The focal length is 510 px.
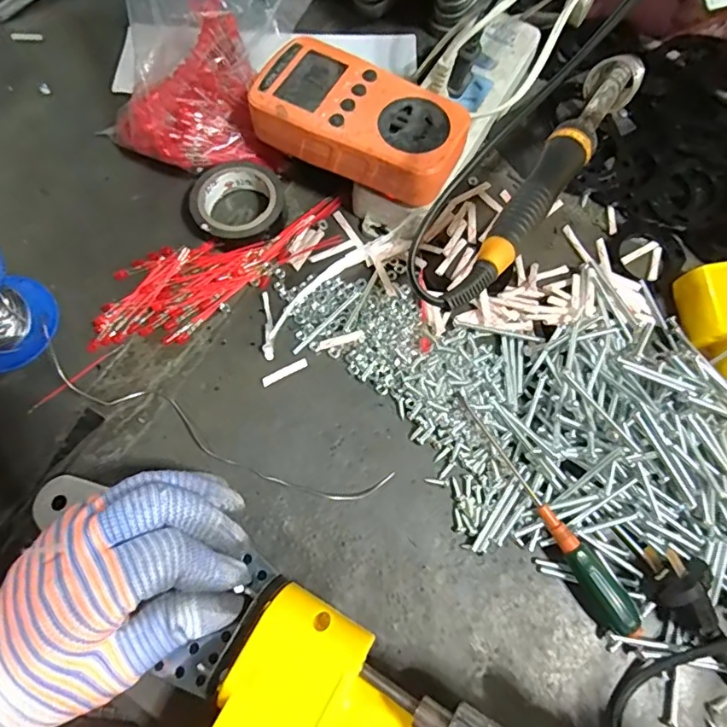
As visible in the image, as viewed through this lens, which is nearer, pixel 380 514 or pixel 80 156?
pixel 380 514

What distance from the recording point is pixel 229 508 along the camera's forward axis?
0.250 meters

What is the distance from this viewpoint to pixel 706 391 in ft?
0.943

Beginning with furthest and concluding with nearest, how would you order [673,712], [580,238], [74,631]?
[580,238]
[673,712]
[74,631]

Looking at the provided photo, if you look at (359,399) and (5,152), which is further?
(5,152)

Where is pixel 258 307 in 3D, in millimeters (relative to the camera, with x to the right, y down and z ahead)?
(-67, -36, 326)

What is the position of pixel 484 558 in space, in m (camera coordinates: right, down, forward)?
(0.067, 0.109, 0.283)

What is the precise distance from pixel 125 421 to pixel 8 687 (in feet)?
0.453

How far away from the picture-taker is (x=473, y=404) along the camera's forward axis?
0.301 meters

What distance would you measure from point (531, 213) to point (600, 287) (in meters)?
0.113

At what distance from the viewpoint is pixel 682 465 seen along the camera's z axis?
0.276 meters

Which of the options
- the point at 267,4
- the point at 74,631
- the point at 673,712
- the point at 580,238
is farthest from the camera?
the point at 580,238

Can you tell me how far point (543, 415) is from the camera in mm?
301

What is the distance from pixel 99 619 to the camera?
0.631 ft

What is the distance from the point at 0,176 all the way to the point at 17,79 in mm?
90

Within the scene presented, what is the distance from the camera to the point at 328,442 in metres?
0.300

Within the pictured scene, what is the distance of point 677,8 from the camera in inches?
15.20

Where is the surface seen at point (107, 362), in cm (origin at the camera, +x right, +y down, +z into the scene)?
(-15.6, -0.1, 31.1)

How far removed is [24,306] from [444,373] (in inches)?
10.16

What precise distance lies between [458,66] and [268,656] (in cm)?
35.9

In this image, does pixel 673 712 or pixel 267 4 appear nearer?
pixel 673 712

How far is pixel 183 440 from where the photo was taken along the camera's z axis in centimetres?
29.6

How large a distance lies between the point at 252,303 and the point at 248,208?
0.081m
